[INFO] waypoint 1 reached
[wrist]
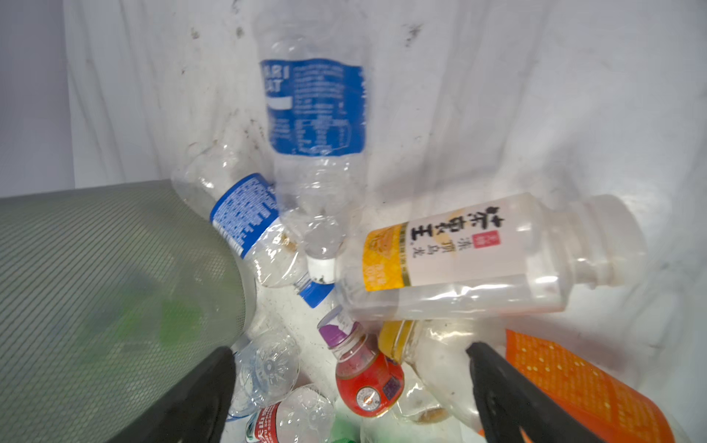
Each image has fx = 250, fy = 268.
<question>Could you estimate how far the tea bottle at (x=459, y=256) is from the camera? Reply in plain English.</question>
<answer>The camera is 133 millimetres from the tea bottle at (x=459, y=256).</answer>
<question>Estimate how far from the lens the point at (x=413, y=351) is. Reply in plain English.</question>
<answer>I'd estimate 181 millimetres.</answer>
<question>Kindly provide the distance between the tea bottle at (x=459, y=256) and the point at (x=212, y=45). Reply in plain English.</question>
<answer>Close to 258 millimetres.</answer>
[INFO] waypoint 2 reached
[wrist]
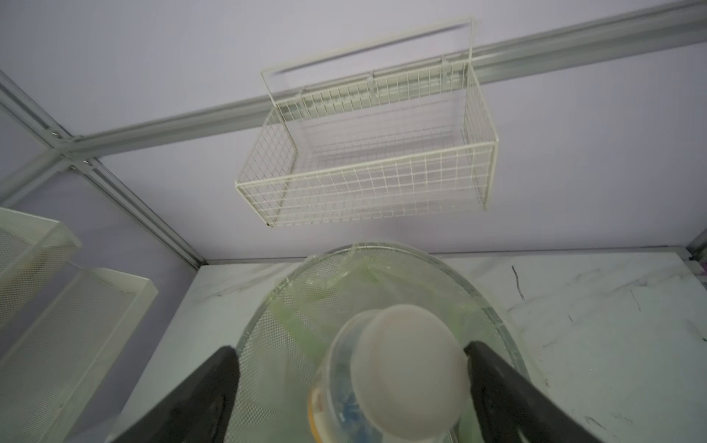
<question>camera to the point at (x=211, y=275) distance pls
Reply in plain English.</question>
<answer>It's roughly 724 millimetres from the lens.</answer>
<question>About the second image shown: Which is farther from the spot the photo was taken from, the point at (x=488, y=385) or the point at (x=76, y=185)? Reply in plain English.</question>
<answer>The point at (x=76, y=185) is farther.</answer>
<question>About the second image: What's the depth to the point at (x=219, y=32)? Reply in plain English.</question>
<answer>Close to 328 millimetres.</answer>
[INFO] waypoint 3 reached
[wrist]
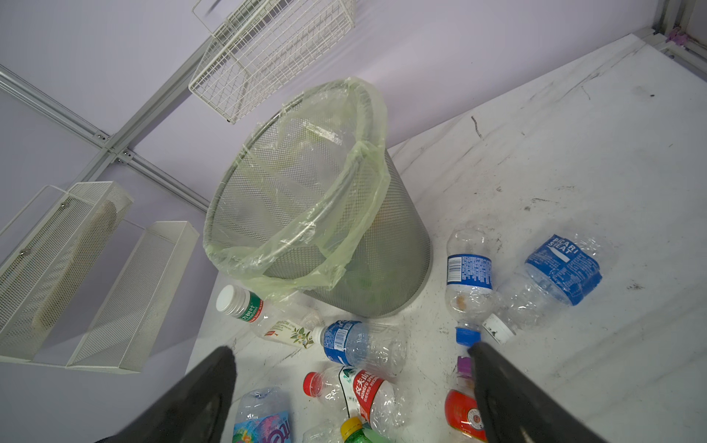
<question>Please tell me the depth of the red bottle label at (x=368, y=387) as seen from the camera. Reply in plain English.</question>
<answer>I'd say 335 millimetres.</answer>
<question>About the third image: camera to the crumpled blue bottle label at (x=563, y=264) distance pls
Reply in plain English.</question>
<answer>Roughly 284 millimetres.</answer>
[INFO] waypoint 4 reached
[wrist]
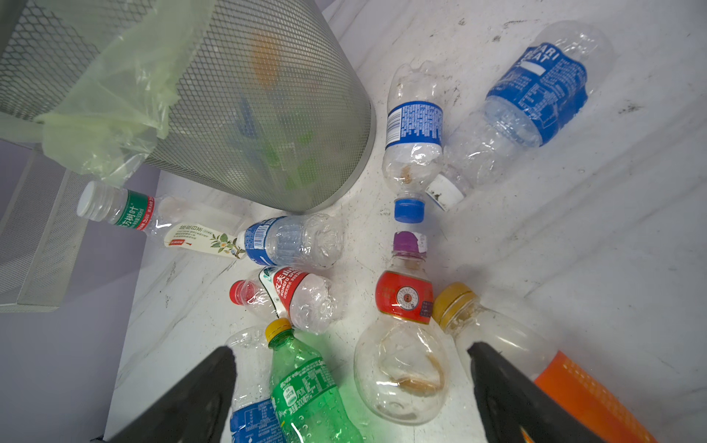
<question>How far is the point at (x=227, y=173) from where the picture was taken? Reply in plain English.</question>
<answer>That's 236 millimetres.</answer>
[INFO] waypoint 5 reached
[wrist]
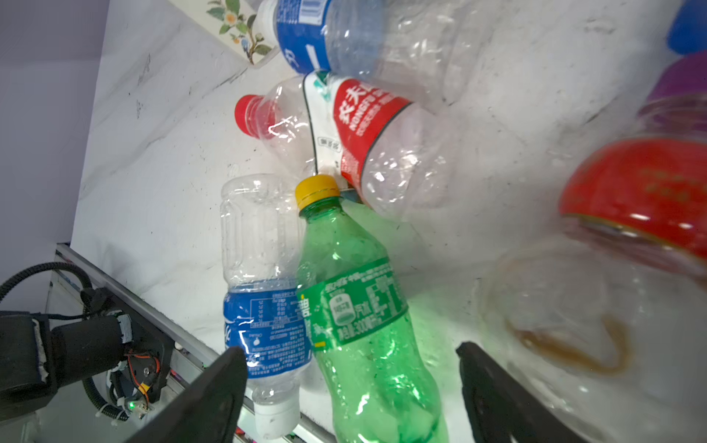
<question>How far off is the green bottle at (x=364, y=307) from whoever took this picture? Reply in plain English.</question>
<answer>It's roughly 127 millimetres from the lens.</answer>
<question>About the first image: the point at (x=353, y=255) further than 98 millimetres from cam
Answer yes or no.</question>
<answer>yes</answer>
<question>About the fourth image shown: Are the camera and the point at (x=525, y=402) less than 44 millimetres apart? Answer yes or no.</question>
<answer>no</answer>
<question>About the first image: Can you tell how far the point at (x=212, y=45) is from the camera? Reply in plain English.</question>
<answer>221 millimetres or so.</answer>
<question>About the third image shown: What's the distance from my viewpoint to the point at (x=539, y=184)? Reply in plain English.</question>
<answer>403 millimetres.</answer>
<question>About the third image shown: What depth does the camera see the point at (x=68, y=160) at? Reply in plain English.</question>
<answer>Depth: 617 millimetres.</answer>
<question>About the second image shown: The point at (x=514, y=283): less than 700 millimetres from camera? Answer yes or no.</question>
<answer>yes</answer>
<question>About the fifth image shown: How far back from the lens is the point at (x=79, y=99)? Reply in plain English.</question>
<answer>Estimated at 460 millimetres.</answer>
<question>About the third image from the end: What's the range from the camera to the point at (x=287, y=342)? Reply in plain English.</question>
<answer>450 millimetres from the camera.</answer>
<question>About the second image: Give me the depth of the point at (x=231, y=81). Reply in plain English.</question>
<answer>Estimated at 372 millimetres.</answer>
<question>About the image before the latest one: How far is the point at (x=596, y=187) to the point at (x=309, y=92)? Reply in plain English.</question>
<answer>That's roughly 255 millimetres.</answer>
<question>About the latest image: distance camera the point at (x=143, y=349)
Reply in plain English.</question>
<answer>Around 299 millimetres.</answer>
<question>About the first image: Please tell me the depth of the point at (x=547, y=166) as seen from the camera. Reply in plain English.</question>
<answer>It's roughly 143 millimetres from the lens.</answer>
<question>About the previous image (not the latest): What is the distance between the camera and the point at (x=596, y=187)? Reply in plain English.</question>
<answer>Maybe 202 millimetres.</answer>
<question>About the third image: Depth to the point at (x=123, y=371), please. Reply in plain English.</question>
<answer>It's roughly 499 millimetres from the lens.</answer>
